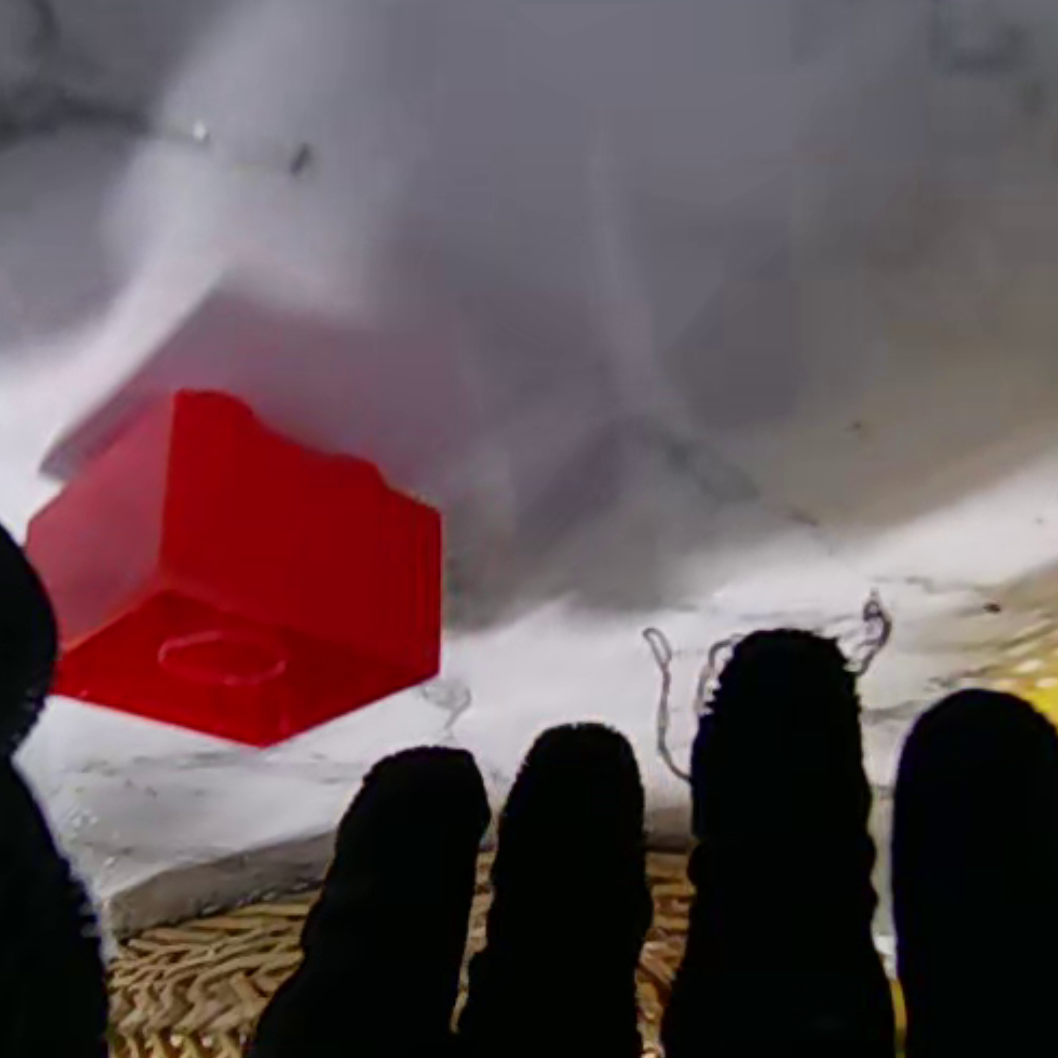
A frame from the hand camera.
depth of the red block
Options: 10.5 centimetres | 5.1 centimetres | 2.5 centimetres
10.5 centimetres
For a 2 centimetres opening, is the red block narrow enough?
Options: No | Yes
No
